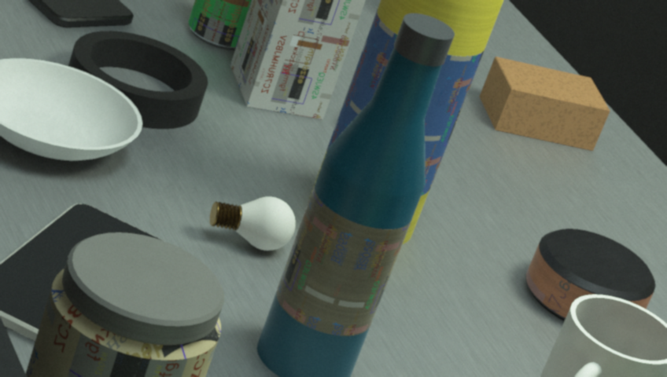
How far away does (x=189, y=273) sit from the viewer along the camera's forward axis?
1.047 metres

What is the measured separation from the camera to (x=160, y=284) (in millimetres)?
1029

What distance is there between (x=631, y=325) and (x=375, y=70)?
0.796 ft

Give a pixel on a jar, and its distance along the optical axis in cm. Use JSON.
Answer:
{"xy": [129, 312], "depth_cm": 99.8}

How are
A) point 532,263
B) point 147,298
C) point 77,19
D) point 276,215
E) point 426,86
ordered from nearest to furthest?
1. point 147,298
2. point 426,86
3. point 276,215
4. point 532,263
5. point 77,19

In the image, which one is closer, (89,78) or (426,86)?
(426,86)

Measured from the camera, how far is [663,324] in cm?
124.7

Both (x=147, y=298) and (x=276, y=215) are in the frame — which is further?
(x=276, y=215)

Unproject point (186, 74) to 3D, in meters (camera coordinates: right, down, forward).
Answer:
(-0.107, -0.083, 1.498)

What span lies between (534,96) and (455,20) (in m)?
0.311

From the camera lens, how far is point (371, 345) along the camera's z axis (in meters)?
1.287

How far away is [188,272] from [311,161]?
44.4 centimetres

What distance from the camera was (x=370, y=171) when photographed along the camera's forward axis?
3.800ft

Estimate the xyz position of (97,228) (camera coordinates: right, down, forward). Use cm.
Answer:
(-14.8, 2.5, 128.8)

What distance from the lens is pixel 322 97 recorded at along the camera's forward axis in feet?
5.043

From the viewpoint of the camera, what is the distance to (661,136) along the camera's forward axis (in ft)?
13.388

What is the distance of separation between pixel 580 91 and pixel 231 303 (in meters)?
0.481

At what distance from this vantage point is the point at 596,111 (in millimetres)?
1638

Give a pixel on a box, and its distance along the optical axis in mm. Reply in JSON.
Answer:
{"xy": [543, 104], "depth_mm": 1626}
